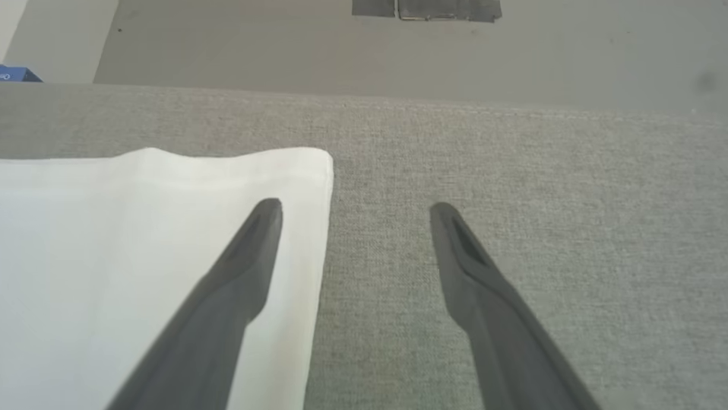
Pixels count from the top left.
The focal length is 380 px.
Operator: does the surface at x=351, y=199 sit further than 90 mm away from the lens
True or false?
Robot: true
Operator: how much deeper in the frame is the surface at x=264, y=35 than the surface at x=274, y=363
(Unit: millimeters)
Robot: 463
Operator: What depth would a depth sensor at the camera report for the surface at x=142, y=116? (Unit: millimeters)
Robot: 169
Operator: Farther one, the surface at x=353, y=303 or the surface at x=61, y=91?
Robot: surface at x=61, y=91
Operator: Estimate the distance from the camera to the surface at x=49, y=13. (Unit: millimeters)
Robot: 454
